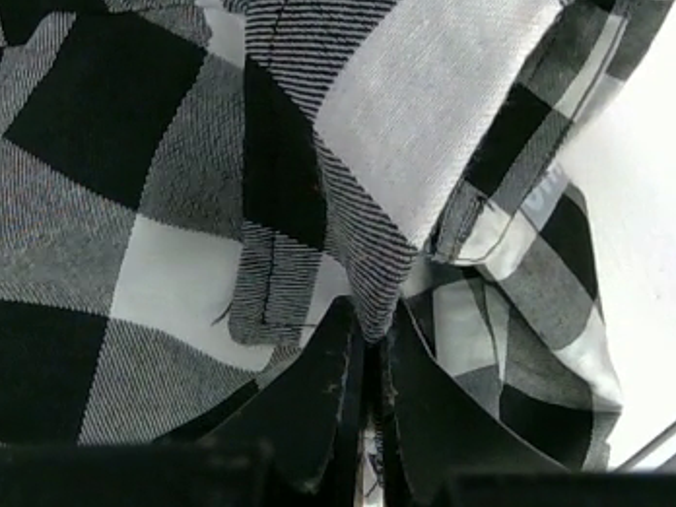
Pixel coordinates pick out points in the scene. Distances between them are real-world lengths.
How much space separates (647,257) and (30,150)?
27.2 centimetres

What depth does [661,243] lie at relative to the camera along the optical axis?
1.158 feet

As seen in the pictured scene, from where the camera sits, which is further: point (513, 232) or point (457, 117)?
point (513, 232)

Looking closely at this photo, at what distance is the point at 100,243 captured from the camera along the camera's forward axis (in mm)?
211

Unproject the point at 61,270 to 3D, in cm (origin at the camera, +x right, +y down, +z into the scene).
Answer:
(-7.5, 0.5, 20.9)

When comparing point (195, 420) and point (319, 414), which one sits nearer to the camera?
point (319, 414)

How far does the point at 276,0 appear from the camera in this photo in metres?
0.134

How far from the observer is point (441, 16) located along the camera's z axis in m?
0.116

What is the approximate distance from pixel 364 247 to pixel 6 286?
12.3cm

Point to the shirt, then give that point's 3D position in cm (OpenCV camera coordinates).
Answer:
(412, 63), at (1.2, -3.0, 11.9)

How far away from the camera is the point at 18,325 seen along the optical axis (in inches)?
8.12

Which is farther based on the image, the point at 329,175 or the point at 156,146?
the point at 156,146

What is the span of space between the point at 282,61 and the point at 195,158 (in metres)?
0.086

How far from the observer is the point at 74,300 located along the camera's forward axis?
0.210m

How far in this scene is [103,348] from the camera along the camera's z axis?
21.1 cm

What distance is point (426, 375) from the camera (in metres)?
0.103

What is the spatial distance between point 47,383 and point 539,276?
0.539 ft

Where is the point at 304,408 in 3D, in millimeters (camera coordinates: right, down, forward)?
(-4, 18, 92)
